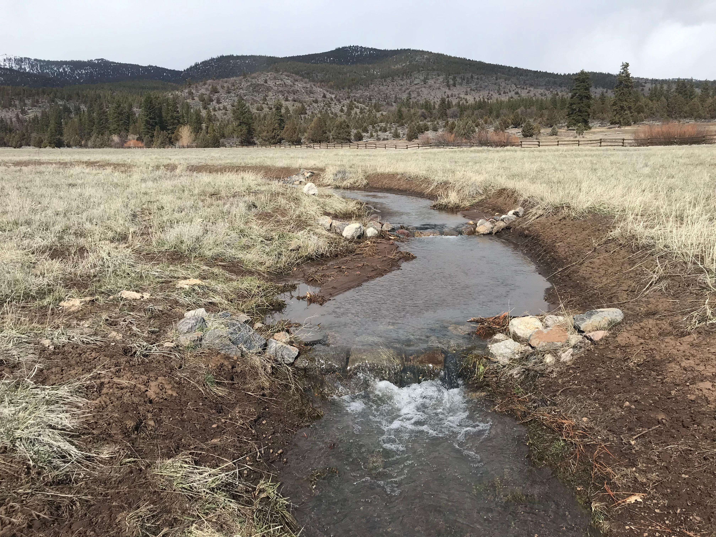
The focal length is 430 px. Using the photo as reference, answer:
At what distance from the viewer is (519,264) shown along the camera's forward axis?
11.4 m

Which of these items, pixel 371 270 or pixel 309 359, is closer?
pixel 309 359

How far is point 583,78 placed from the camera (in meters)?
64.2

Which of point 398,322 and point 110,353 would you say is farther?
point 398,322

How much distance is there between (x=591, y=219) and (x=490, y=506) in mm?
9499

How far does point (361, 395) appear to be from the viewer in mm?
5984

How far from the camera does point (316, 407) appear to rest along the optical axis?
5633mm

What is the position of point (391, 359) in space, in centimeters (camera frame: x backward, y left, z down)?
(-647, -50, 137)

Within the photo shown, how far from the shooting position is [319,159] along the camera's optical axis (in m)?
38.2

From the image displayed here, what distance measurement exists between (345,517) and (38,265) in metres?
7.35

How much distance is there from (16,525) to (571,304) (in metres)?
8.32

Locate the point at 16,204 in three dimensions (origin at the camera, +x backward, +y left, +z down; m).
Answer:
(-13.28, 10.56, -1.99)

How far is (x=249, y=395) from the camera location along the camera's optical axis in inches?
214

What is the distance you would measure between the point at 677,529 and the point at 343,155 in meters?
41.7

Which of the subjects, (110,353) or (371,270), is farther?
(371,270)

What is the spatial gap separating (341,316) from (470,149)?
139 feet

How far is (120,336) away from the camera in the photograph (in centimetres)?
584

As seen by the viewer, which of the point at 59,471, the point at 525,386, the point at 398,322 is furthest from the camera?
the point at 398,322

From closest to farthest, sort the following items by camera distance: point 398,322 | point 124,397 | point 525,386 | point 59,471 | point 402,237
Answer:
point 59,471
point 124,397
point 525,386
point 398,322
point 402,237

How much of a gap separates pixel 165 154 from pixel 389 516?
53758mm

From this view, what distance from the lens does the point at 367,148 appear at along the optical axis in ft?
191

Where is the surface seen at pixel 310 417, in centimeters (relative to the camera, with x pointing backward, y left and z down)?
(-539, 60, 187)

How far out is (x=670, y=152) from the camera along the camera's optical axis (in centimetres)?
3077
